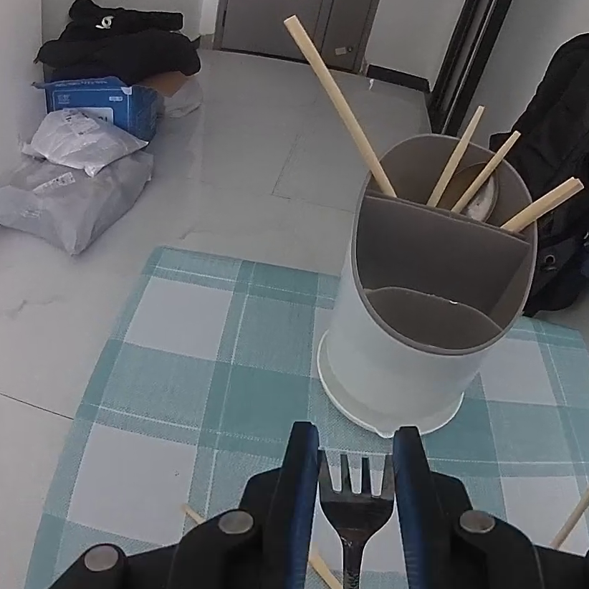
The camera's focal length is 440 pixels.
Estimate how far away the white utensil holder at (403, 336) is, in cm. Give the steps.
True size ≈ 10.6 cm
Opposite edges: (344, 265), (518, 315)
Apparent size = √((518 - 344)² + (315 - 265)²) = 181 px
Distance = focal length × true size / apparent size = 440 × 10.6 / 181 = 25.8 cm
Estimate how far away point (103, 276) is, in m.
0.867
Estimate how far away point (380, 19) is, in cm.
192.2
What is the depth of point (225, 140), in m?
1.354
